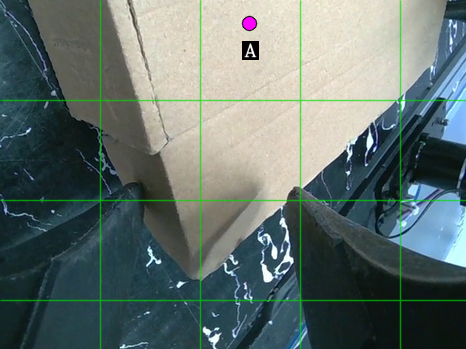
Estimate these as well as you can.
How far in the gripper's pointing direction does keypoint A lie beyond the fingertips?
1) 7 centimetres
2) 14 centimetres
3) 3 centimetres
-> 3) 3 centimetres
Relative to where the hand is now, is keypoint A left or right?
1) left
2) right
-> 2) right
